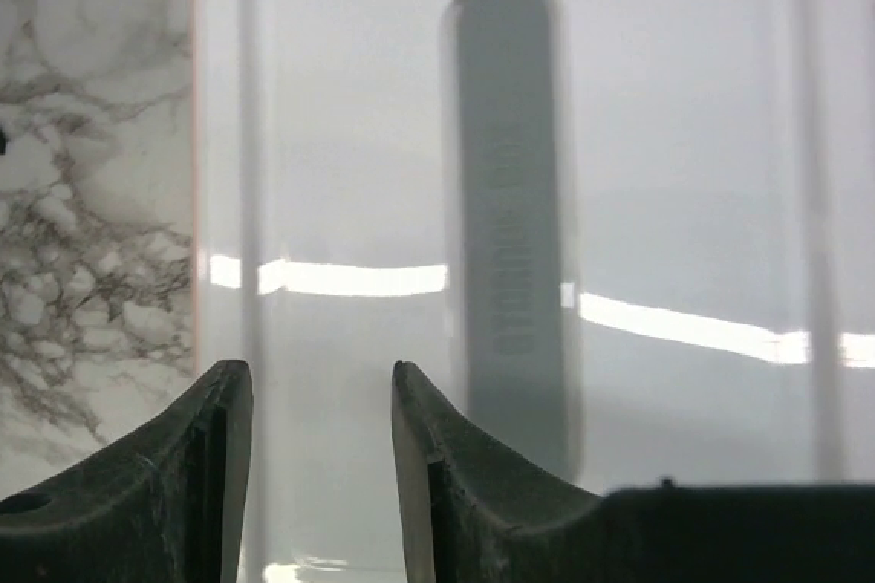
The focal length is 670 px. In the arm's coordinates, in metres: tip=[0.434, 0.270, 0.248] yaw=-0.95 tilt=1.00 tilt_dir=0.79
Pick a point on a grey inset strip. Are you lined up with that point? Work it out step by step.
Grey inset strip: pixel (504, 11)
Where the gripper would land if lowered vertically: (386, 371)
Error right in the picture: about 0.043 m
Error up in the picture: about 0.115 m
Picture right, in the arm's axes = (cos(yaw), sin(yaw)) = (cos(-0.95), sin(-0.95)) = (0.582, -0.813)
Picture up, in the arm's axes = (-sin(yaw), cos(yaw)) = (0.813, 0.582)
Move = error right * picture right + error up * picture up = 0.043 * (0.582, -0.813) + 0.115 * (0.813, 0.582) = (0.119, 0.032) m
Target = tip + move = (0.434, 0.270) + (0.119, 0.032) = (0.553, 0.302) m
Distance to move = sqrt(0.119^2 + 0.032^2) = 0.123 m
Lined up (within 0.02 m)? 0.123 >= 0.02, so no
